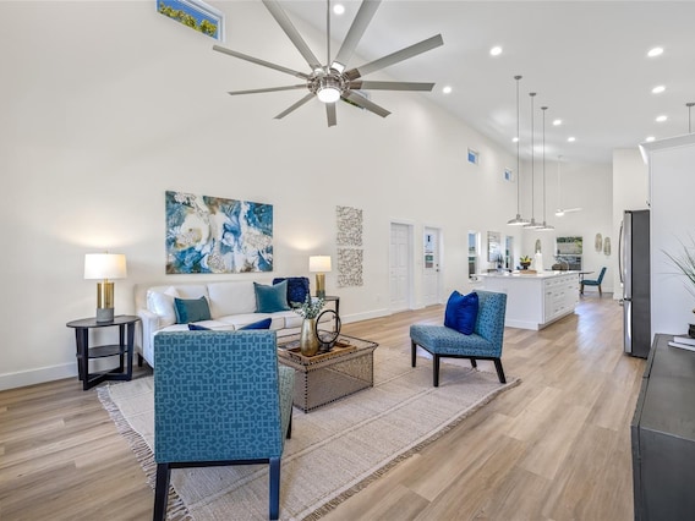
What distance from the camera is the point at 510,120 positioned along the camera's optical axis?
944cm

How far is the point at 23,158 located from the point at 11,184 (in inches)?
11.0

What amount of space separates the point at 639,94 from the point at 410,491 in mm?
9284

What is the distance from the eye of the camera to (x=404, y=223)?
7.78 meters

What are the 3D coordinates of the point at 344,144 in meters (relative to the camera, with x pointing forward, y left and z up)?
(6.43, 0.07, 2.17)

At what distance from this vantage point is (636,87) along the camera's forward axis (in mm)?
7149

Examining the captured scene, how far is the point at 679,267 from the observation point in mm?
3408

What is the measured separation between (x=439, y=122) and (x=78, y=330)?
8694 millimetres

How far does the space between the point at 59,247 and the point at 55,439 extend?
2015 millimetres

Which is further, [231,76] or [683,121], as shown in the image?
[683,121]

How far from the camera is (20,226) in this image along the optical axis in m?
3.16

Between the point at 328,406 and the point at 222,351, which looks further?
the point at 328,406

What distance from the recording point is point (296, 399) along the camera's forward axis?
278 centimetres

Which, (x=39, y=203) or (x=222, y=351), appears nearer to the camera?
(x=222, y=351)

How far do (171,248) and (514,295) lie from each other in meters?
5.53

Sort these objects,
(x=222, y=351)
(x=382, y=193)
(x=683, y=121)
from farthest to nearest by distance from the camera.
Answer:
1. (x=683, y=121)
2. (x=382, y=193)
3. (x=222, y=351)

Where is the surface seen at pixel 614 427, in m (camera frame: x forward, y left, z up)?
(2.58, -1.92, -1.21)

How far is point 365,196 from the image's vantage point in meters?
6.85

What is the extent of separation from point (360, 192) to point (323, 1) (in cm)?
309

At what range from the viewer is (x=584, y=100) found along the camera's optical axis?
786 cm

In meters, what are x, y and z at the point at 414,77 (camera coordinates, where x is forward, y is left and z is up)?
(7.44, -1.41, 3.93)

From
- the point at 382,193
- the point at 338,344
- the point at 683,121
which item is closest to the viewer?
the point at 338,344

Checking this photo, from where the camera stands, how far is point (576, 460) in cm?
215
